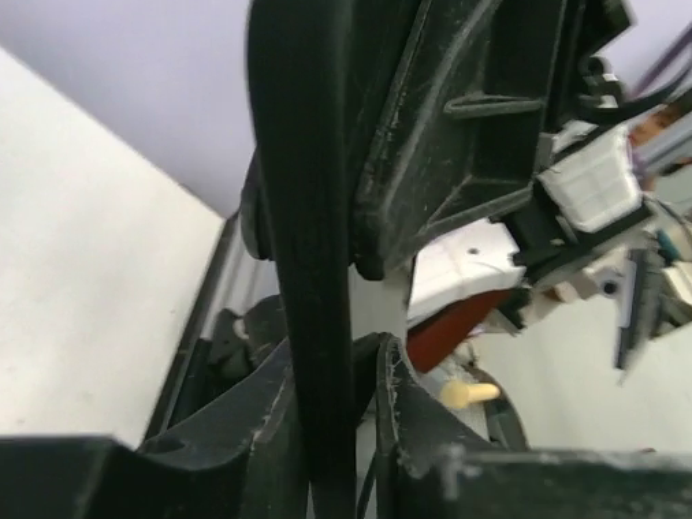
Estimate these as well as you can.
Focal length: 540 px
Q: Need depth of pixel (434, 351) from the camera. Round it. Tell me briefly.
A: Depth: 34 inches.
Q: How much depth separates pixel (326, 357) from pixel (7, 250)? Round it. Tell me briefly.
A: It's 15 inches farther away.
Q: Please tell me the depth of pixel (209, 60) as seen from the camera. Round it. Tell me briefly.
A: Depth: 26 inches.
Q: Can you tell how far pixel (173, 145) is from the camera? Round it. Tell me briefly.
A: Depth: 29 inches.
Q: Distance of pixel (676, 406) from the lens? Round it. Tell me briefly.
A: Pixel (676, 406) sits about 83 inches away.
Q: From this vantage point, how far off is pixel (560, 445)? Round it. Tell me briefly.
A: It's 92 inches away.
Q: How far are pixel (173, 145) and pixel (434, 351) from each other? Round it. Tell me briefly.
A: 20 inches or so.
